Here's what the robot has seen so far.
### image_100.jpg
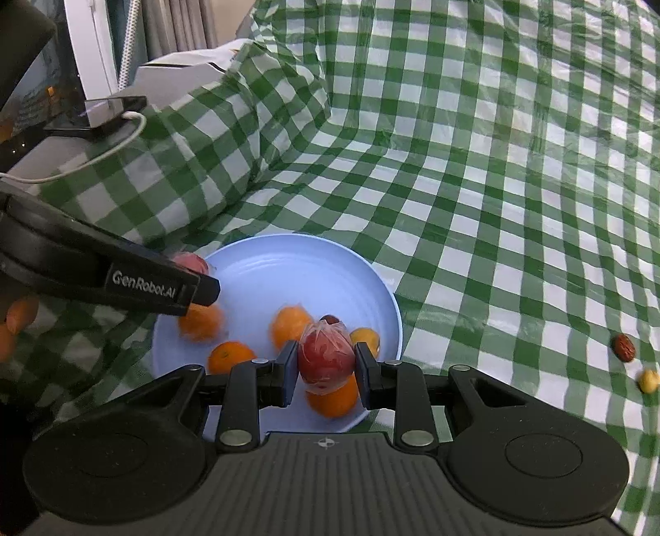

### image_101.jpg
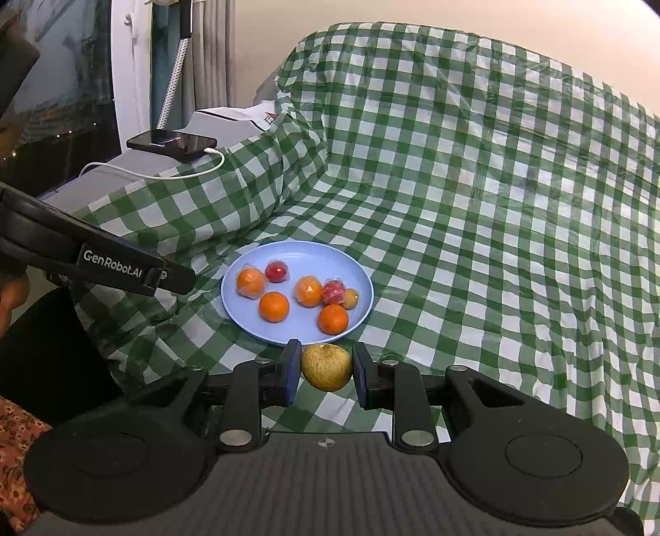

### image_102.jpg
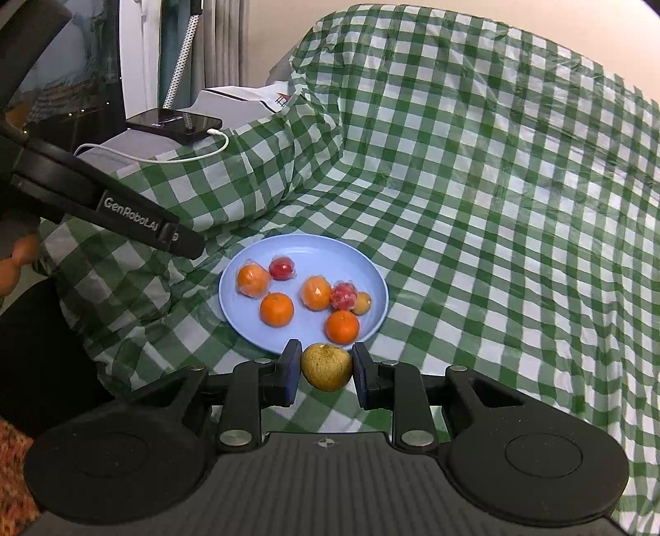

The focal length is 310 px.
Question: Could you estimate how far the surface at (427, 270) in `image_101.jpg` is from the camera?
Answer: 48.4 centimeters

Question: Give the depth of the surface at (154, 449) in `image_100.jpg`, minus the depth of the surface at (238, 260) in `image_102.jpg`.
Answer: -33.4 centimeters

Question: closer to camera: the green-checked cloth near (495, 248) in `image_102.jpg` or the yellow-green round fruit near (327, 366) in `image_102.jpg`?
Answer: The yellow-green round fruit

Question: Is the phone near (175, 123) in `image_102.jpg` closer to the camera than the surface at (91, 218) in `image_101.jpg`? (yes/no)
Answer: No

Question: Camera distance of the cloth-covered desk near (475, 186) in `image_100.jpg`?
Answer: 38.1 centimeters

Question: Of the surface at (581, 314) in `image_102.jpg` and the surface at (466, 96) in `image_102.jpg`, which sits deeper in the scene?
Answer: The surface at (466, 96) in `image_102.jpg`

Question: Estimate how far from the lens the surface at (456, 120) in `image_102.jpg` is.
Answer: 54.3 centimeters

